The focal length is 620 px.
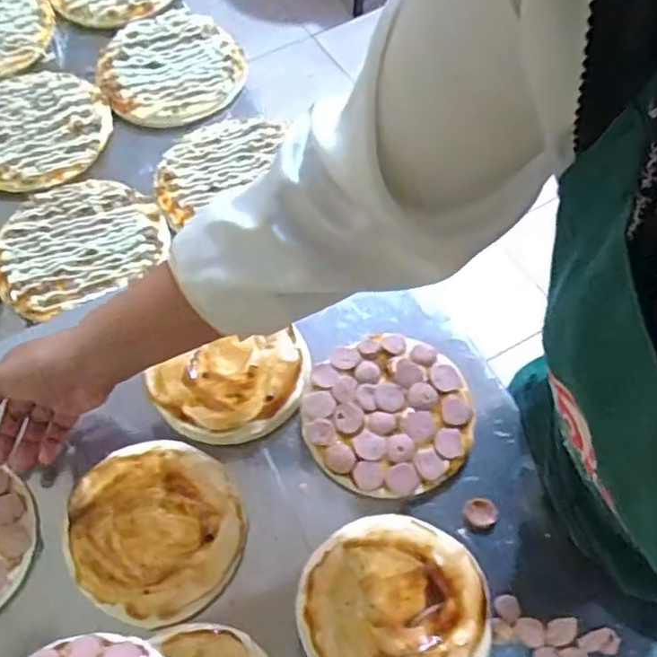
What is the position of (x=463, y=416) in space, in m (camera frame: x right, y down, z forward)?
(0.120, 0.081, 0.563)

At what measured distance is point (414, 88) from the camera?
346 millimetres

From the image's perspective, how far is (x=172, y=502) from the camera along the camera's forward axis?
51.0 cm

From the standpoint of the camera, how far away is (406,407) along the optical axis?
565mm

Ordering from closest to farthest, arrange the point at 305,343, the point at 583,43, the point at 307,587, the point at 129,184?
1. the point at 583,43
2. the point at 307,587
3. the point at 305,343
4. the point at 129,184

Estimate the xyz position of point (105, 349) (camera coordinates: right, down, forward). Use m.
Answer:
(-0.164, 0.017, 0.449)

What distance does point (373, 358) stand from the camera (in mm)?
590

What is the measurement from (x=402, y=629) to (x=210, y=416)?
0.787 ft

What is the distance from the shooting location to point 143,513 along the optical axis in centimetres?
50.6

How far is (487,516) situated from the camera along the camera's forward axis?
1.732 feet

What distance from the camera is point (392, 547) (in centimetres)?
49.5

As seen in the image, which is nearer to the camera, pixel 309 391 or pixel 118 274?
pixel 309 391

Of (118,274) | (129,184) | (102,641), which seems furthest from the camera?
(129,184)

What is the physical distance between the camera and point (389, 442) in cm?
54.7

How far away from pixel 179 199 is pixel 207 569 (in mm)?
470

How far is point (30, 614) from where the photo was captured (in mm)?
561

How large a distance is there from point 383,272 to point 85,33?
80.3cm

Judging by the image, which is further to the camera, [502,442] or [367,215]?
[502,442]

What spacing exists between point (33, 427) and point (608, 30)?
49.1 cm

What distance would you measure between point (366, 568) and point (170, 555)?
160 millimetres

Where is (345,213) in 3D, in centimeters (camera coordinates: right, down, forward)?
(0.9, -7.1, 40.8)

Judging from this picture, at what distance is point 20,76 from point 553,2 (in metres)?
0.88
